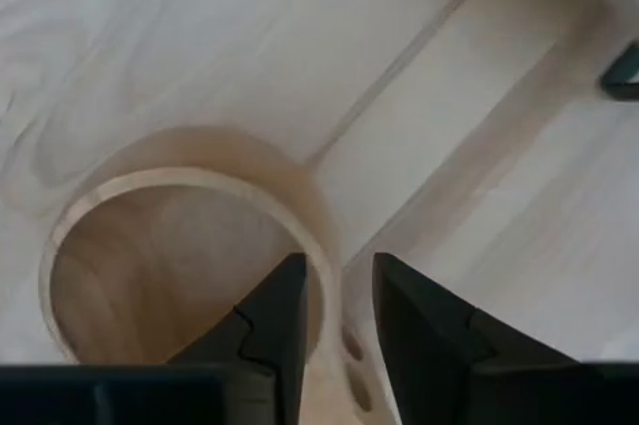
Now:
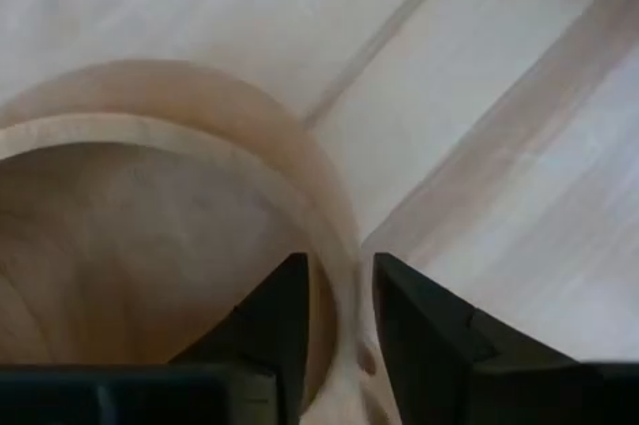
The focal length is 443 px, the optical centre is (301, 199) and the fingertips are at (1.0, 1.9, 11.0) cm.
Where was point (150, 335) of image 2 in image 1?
[189, 320]
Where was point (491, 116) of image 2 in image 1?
[451, 161]
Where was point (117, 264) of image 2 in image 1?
[168, 270]
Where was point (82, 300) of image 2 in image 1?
[137, 298]
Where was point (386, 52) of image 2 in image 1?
[366, 114]
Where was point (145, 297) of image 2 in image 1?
[185, 295]
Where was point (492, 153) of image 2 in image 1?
[453, 190]
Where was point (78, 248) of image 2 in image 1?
[144, 258]
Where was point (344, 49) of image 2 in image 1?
[334, 113]
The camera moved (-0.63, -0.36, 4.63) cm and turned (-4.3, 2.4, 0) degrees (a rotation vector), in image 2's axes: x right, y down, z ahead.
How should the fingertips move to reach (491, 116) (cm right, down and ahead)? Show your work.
Same point in image 1: (451, 161)
Lens distortion: small
With the camera's turn undone = (451, 161) rotated by (4.3, -2.4, 0) degrees = (432, 128)
Shift in x = 432 - 491 = -59 px
Pixels from centre = 432 - 301 = 131 px
Depth = (focal length * move right - pixels from centre * move ahead) / shift = (443 * (-0.63) - 131 * 4.63) / (-59) = (-279.09 - 606.53) / (-59) = -885.62 / (-59) = 15.0 cm
Right of the camera = (x - centre x) * depth / focal length = (491 - 301) * 15.0 / 443 = 6.4 cm
Down from the camera = (y - centre y) * depth / focal length = (116 - 199) * 15.0 / 443 = -2.8 cm
From the fingertips = (right, down, depth) - fingertips = (6.4, -2.8, 15.0) - (1.0, 1.9, 11.0) = (5.4, -4.7, 4.0) cm
Between the fingers? no
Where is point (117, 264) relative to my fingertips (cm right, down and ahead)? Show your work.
Same point in image 1: (168, 270)
Lens distortion: small
With the camera's turn undone = (168, 270) rotated by (4.3, -2.4, 0) degrees = (149, 237)
Shift in x = 149 - 117 = 32 px
Pixels from centre = 149 - 301 = -152 px
Depth = (focal length * move right - pixels from centre * move ahead) / shift = (443 * (-0.63) - (-152) * 4.63) / 32 = (-279.09 - (-703.76)) / 32 = 424.67 / 32 = 13.3 cm
Right of the camera = (x - centre x) * depth / focal length = (117 - 301) * 13.3 / 443 = -5.5 cm
Down from the camera = (y - centre y) * depth / focal length = (264 - 199) * 13.3 / 443 = 2.0 cm
From the fingertips = (right, down, depth) - fingertips = (-5.5, 2.0, 13.3) - (1.0, 1.9, 11.0) = (-6.5, 0.1, 2.3) cm
Between the fingers? no
